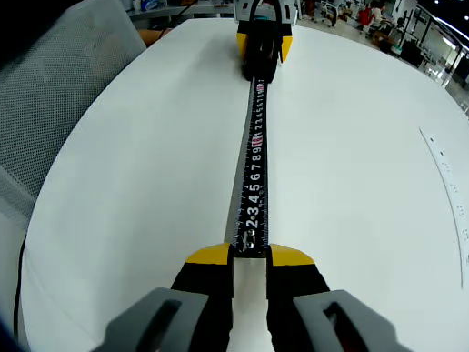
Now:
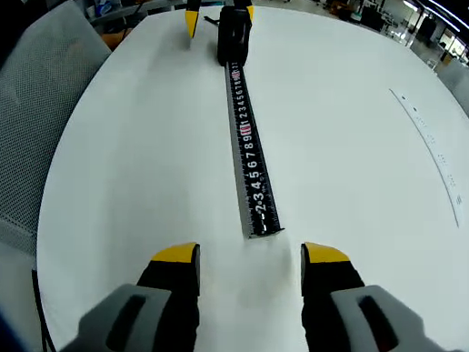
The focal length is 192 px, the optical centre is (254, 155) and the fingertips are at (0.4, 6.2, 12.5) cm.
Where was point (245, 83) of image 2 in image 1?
[267, 96]
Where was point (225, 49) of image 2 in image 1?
[252, 62]
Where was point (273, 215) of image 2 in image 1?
[263, 234]
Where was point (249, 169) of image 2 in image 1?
[251, 181]
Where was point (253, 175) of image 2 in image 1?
[253, 187]
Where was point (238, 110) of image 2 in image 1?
[255, 122]
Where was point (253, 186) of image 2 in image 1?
[250, 199]
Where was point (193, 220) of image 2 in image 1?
[194, 227]
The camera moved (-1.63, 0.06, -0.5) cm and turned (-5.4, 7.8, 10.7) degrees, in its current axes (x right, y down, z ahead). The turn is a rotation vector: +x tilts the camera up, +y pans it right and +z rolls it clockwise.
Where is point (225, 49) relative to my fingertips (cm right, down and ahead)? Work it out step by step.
In image 1: (252, 62)
Lens distortion: too large to triangulate
Depth by eye ≈ 24.3 cm
Right of the camera ≈ -4.1 cm
Down from the camera ≈ -15.2 cm
From the fingertips = (right, down, depth) − fingertips = (-4.1, -15.2, 24.3) − (0.4, 6.2, 12.5) = (-4.5, -21.4, 11.8) cm
Between the fingers? no
